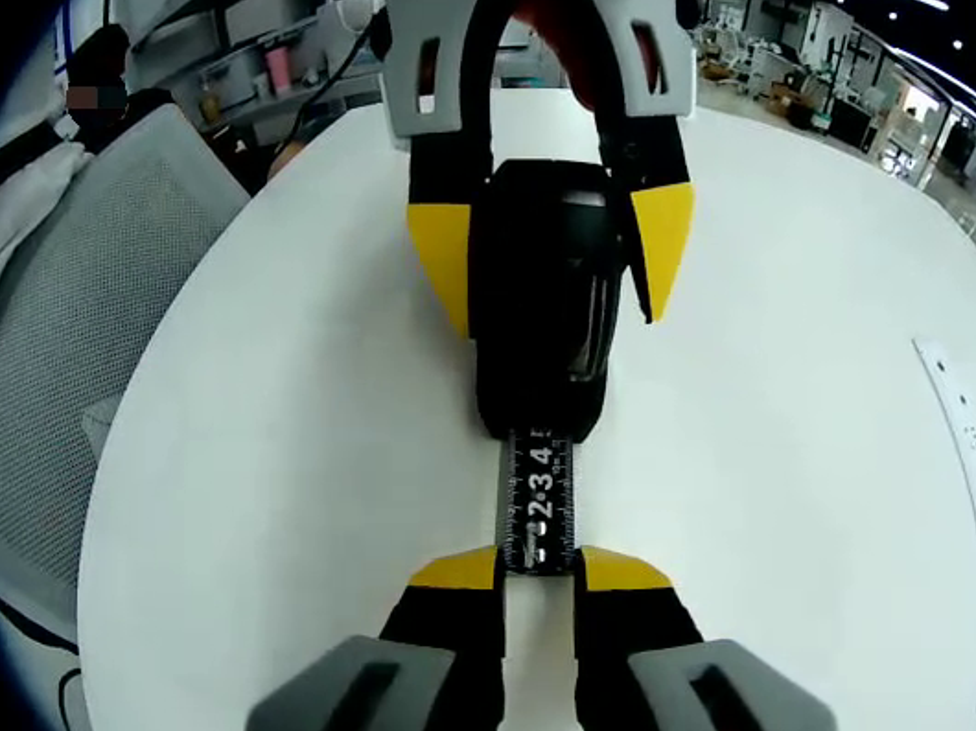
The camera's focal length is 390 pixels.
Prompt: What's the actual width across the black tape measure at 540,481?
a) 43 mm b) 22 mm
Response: b)

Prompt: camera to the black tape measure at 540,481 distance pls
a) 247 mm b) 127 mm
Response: b)

